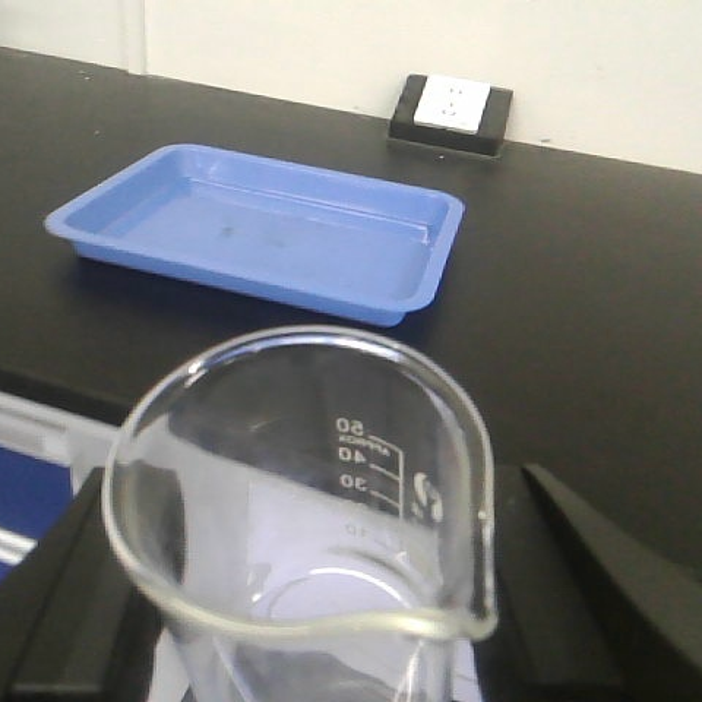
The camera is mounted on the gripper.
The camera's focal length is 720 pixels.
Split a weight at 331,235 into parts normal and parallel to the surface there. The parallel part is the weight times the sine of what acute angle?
about 0°

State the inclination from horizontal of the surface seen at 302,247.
about 1°

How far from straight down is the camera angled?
about 57°

